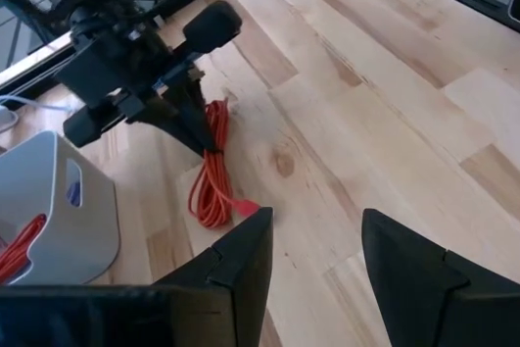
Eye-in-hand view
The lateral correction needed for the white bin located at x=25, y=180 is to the left.
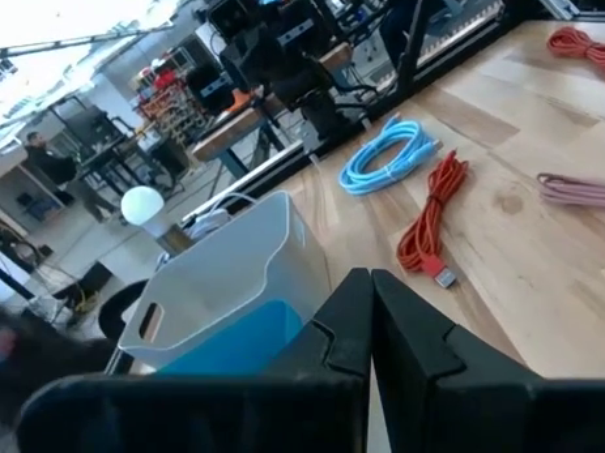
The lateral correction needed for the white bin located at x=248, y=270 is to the left.
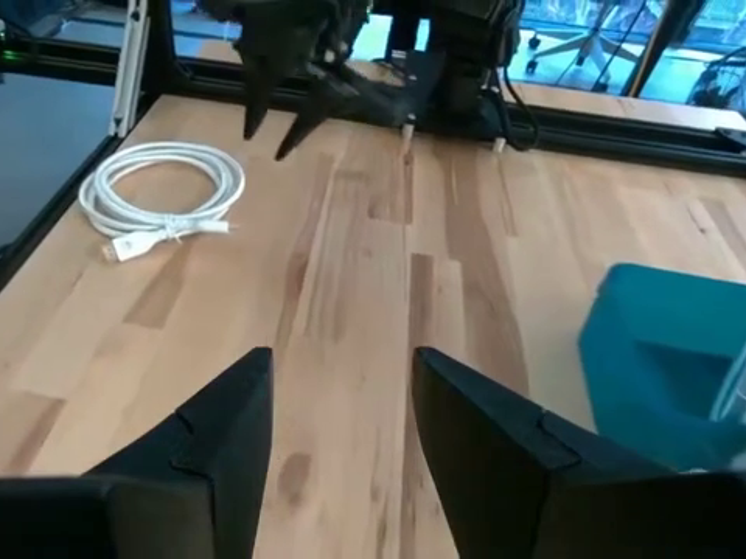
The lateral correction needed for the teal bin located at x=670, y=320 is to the right.
